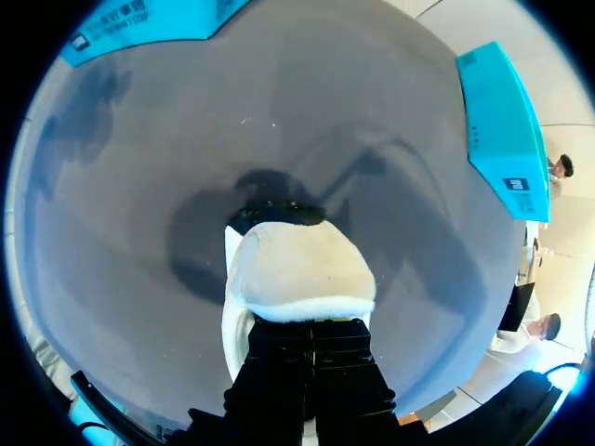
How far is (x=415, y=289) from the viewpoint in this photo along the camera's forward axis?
0.223 meters

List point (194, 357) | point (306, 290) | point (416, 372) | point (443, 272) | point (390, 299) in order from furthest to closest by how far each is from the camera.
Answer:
point (416, 372)
point (443, 272)
point (390, 299)
point (194, 357)
point (306, 290)

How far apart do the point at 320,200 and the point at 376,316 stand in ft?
0.500

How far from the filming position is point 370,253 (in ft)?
0.639

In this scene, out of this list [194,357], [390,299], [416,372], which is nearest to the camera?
[194,357]

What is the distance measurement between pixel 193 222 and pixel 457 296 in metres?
0.404

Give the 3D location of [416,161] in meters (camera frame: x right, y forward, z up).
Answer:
(0.128, 0.201, 0.081)

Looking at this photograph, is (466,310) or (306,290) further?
(466,310)

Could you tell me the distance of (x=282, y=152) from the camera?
0.524ft

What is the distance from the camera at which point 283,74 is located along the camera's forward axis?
0.488 ft

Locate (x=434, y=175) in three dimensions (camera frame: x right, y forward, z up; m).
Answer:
(0.162, 0.212, 0.070)

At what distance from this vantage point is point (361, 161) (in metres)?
0.181

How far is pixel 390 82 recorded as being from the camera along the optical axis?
0.594 feet

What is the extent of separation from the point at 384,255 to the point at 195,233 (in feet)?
0.615

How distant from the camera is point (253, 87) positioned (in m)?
0.144

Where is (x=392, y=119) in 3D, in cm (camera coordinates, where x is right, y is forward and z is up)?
(9.5, 18.6, 12.6)

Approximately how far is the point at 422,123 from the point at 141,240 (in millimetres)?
346

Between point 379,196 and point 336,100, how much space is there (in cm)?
10.9

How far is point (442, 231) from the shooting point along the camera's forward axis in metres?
0.226

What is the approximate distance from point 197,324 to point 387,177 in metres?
0.246

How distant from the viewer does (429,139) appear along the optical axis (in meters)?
0.205

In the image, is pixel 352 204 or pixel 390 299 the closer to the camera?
pixel 352 204

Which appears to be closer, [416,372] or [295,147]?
[295,147]
